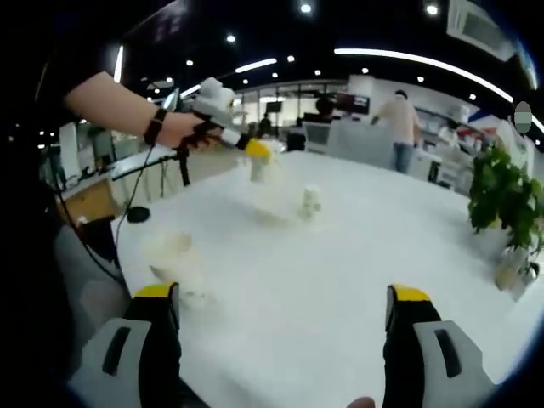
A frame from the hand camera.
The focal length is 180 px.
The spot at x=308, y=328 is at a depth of 8.0 in.
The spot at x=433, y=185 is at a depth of 29.6 in.
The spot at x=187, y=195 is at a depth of 22.8 in.
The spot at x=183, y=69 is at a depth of 131.5 in.
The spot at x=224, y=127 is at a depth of 11.3 in.
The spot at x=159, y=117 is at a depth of 9.6 in.
